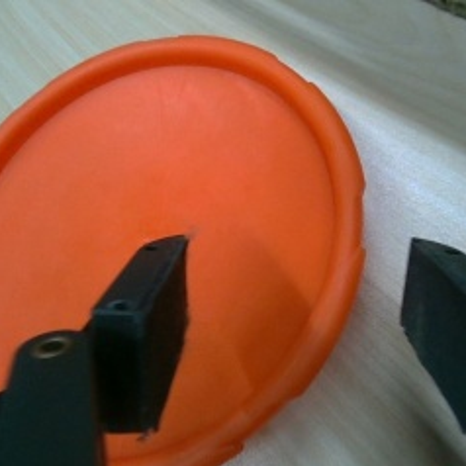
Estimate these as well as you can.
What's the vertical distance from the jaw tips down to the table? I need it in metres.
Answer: 0.022 metres
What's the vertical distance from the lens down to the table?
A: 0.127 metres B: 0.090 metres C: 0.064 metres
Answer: A
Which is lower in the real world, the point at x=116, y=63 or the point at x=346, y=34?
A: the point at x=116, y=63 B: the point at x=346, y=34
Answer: B
